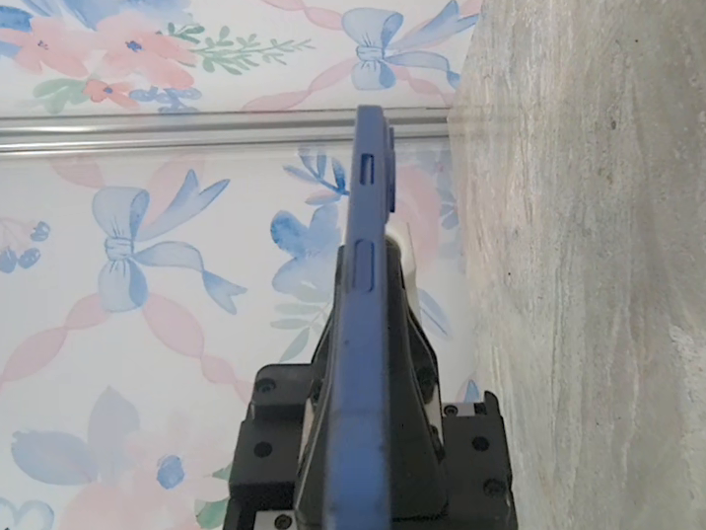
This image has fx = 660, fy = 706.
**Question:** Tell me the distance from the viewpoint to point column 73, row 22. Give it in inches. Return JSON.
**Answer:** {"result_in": 26.5}

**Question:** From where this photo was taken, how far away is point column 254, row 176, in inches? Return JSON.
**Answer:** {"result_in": 32.8}

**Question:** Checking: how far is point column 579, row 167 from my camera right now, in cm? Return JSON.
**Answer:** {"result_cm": 38.5}

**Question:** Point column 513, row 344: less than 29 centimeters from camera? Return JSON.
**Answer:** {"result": false}

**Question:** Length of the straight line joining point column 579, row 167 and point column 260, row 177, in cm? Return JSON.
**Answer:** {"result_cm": 51.1}

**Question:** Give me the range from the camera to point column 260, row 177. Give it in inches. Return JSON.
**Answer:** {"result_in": 32.8}

